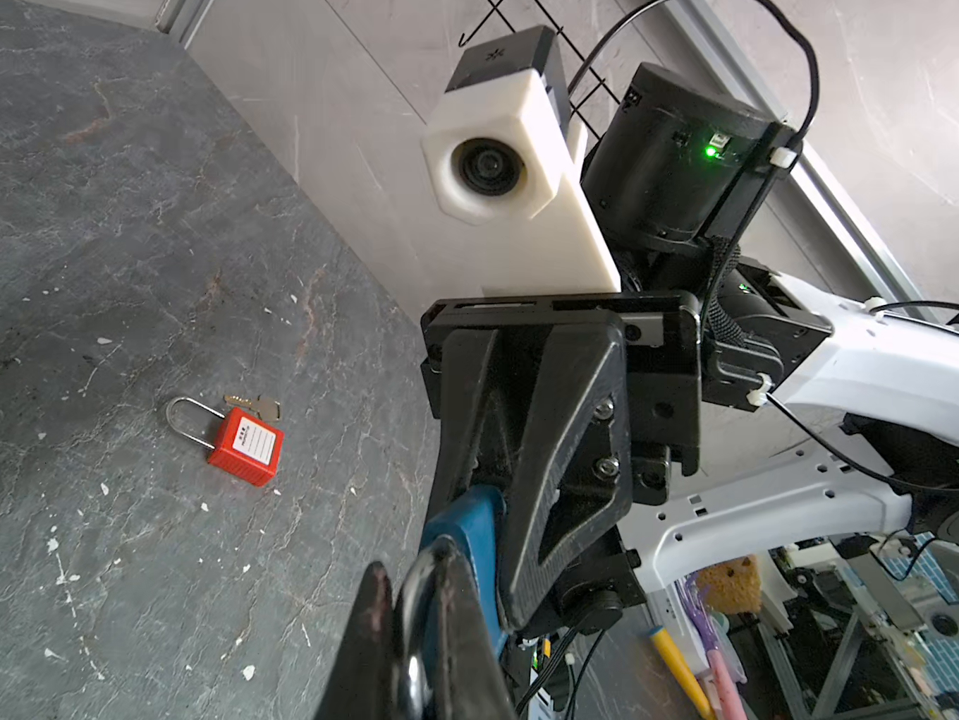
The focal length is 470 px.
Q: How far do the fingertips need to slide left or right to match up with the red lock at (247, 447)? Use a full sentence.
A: The left/right displacement of the red lock at (247, 447) relative to the tool tip is 12.2cm left.
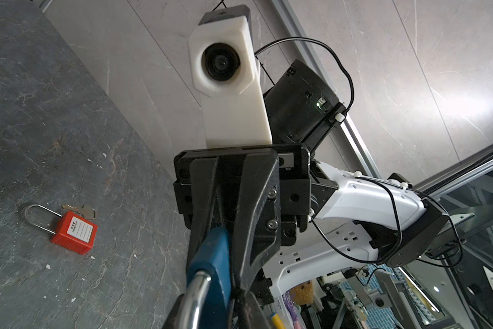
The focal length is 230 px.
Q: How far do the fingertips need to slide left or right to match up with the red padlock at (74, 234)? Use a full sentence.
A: The left/right displacement of the red padlock at (74, 234) relative to the tool tip is 18.3cm left.
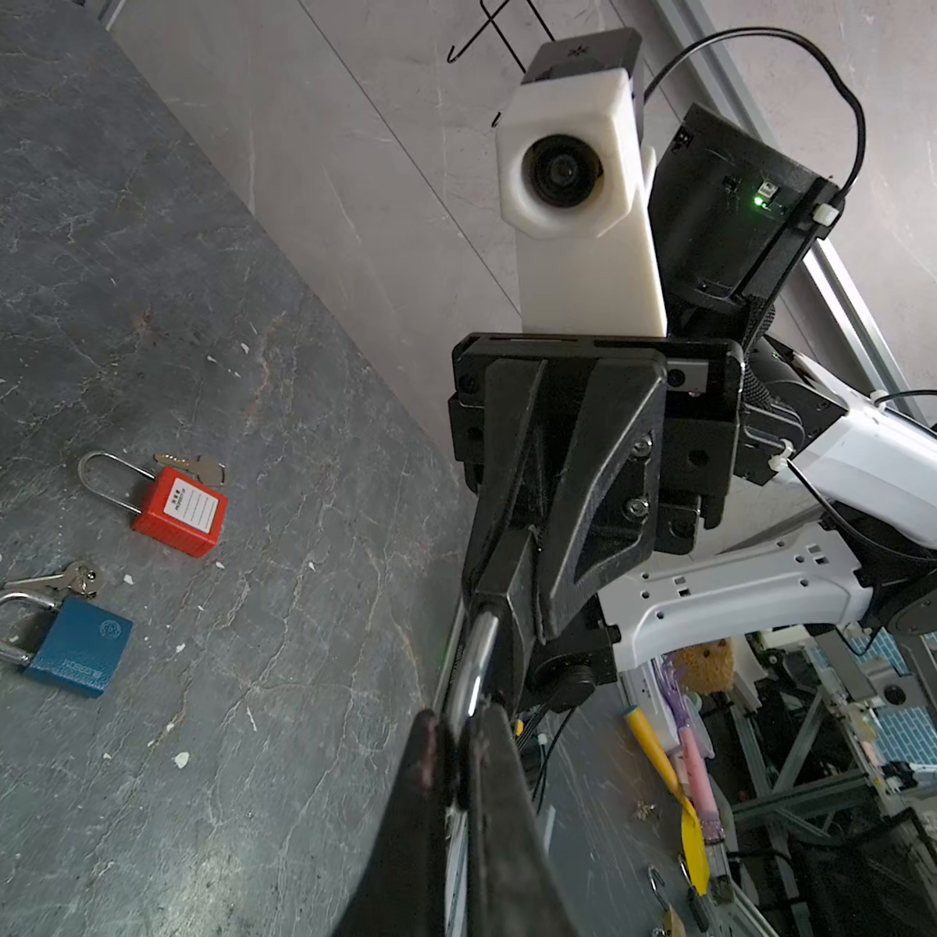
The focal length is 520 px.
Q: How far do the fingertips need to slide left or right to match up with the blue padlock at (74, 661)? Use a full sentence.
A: The left/right displacement of the blue padlock at (74, 661) relative to the tool tip is 18.3cm left.
